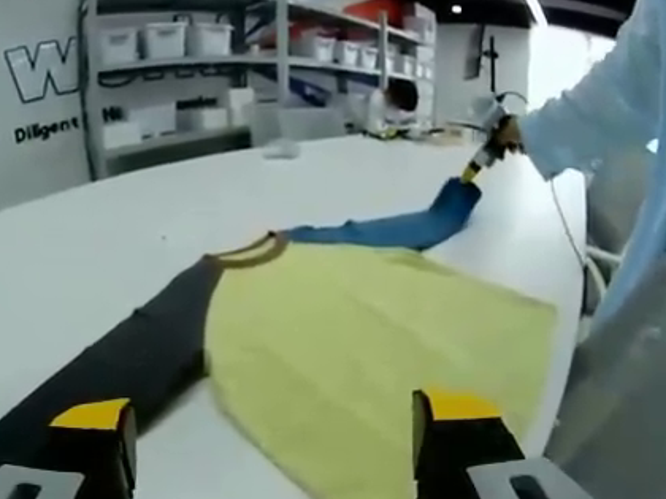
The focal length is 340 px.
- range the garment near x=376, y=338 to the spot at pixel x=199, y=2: 283 centimeters
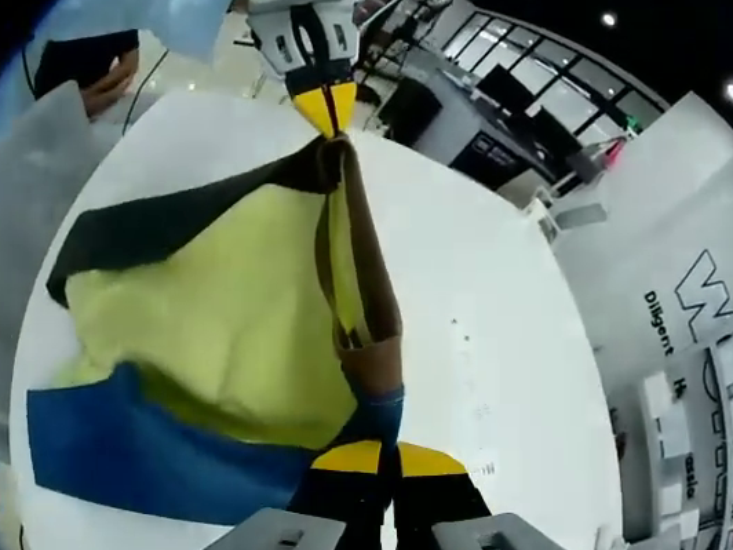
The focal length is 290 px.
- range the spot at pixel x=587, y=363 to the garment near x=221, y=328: 85 centimeters
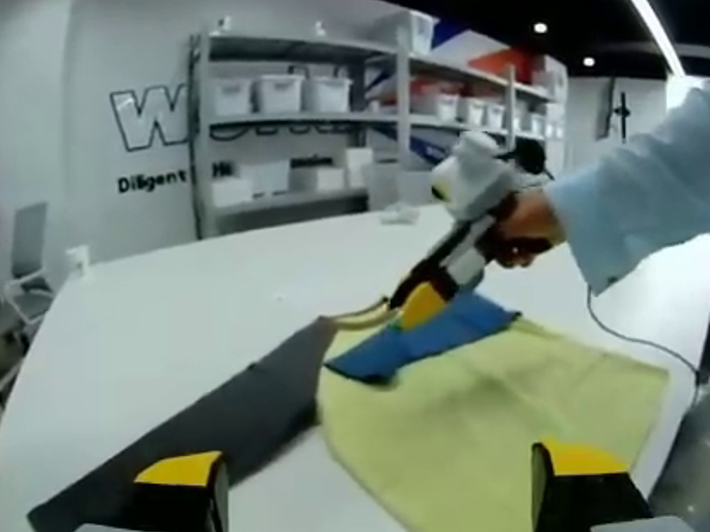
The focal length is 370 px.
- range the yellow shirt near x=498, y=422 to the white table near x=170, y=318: 51 centimeters
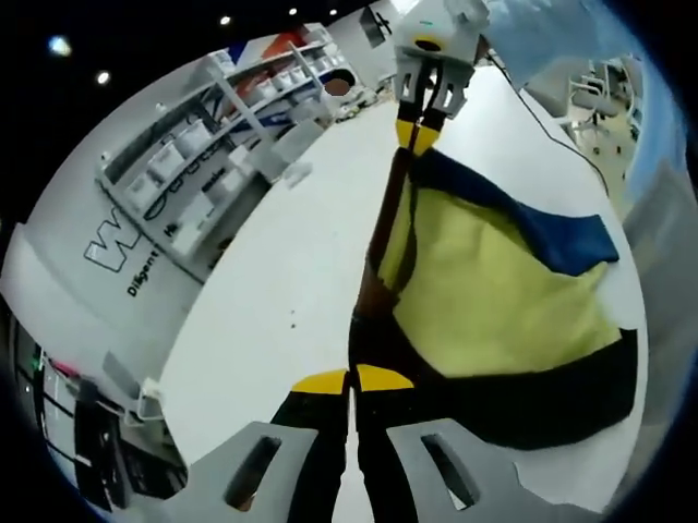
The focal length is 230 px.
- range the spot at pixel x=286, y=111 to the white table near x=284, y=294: 363 centimeters
